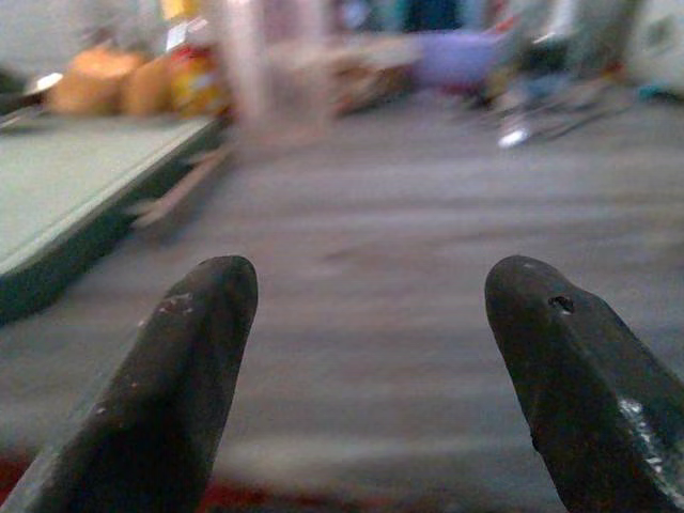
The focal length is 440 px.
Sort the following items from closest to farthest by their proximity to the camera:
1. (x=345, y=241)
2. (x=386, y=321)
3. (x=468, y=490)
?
(x=468, y=490) → (x=386, y=321) → (x=345, y=241)

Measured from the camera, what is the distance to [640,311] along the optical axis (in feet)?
0.621

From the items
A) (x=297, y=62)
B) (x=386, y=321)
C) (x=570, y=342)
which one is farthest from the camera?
(x=297, y=62)

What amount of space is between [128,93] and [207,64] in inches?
3.82

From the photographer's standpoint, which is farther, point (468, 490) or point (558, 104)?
point (558, 104)

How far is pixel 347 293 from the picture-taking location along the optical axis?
0.211m

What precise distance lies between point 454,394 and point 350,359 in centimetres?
4.2

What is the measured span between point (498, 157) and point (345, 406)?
272 millimetres

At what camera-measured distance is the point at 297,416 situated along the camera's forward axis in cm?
15.4

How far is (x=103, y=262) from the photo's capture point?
0.794 feet

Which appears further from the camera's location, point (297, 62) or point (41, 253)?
point (297, 62)

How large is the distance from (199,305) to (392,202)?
23.2 cm

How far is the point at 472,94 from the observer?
520 millimetres

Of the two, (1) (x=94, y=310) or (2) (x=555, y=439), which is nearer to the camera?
(2) (x=555, y=439)

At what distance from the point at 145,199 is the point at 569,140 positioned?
0.353 m

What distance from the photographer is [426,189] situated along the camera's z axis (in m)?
0.308

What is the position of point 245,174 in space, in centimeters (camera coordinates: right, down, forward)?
(-7.9, -6.8, 35.1)

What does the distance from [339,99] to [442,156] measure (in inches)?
6.65

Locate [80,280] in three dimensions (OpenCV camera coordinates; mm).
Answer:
(-137, 11, 228)

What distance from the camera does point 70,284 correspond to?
0.732ft

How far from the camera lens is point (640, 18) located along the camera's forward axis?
1.640 ft

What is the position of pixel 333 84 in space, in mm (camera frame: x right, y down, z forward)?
(-10, -184, 460)

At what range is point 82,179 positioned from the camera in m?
0.288
